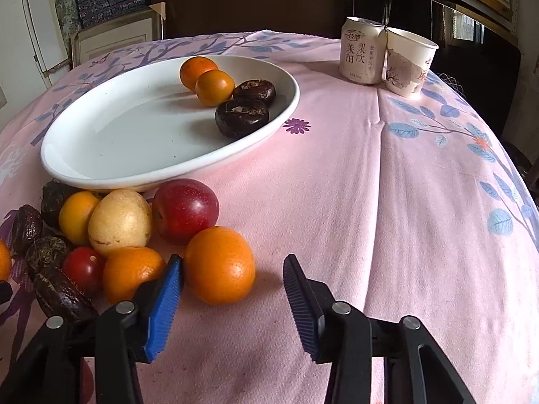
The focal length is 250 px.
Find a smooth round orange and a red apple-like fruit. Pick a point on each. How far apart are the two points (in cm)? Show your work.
Smooth round orange: at (219, 265), depth ≈ 10.7 cm
Red apple-like fruit: at (186, 211), depth ≈ 12.8 cm
Offset in the image plane ≈ 2.9 cm
Depth offset = 12.8 − 10.7 = 2.1 cm
Distance = √(offset in the image plane² + depth offset²) = √(2.9² + 2.1²) = 3.6 cm
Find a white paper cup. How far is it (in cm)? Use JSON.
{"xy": [411, 62], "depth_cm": 21.3}
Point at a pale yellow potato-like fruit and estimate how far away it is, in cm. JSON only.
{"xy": [120, 223], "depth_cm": 12.2}
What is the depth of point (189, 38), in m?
0.492
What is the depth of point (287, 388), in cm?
8.7
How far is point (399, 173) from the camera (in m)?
0.165
